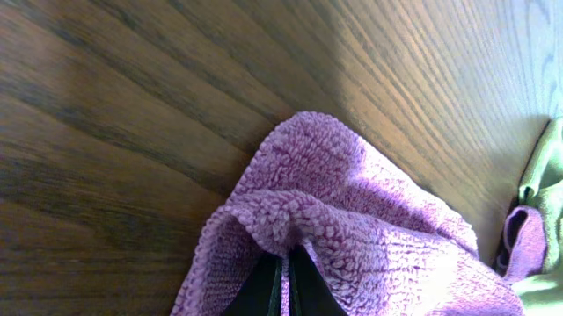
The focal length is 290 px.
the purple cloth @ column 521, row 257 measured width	5.6 centimeters
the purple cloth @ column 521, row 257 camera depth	35.6 centimeters
